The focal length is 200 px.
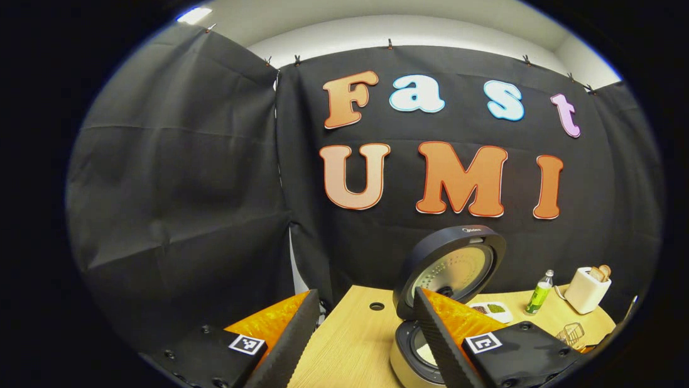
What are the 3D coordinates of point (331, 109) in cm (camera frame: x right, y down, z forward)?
(-6.8, -44.7, 85.5)

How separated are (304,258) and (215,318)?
0.60 meters

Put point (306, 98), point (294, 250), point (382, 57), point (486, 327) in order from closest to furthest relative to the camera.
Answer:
point (486, 327)
point (382, 57)
point (306, 98)
point (294, 250)

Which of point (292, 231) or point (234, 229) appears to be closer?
point (234, 229)

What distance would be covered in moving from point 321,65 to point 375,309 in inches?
51.32

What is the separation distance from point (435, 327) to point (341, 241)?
2.822 ft

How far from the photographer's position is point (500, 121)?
580mm

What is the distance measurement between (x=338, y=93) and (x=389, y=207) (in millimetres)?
638

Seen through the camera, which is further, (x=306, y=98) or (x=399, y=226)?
(x=306, y=98)

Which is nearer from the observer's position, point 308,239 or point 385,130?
point 385,130

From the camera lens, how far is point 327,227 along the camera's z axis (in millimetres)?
960

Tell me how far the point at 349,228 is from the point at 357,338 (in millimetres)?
530

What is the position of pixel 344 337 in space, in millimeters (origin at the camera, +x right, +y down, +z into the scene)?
(-12, 482, 455)

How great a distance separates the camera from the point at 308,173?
953mm

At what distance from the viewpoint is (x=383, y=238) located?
81.2 centimetres

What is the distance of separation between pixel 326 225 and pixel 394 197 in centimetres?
37.9

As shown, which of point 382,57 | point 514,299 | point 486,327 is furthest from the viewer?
point 382,57

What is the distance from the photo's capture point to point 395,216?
0.78 metres

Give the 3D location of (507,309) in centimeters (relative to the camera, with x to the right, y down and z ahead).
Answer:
(59.3, 47.4, 43.0)

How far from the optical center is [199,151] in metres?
0.56

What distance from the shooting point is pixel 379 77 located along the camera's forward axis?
75.7cm

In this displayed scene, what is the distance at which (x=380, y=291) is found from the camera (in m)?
0.76

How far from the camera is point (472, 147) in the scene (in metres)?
0.64
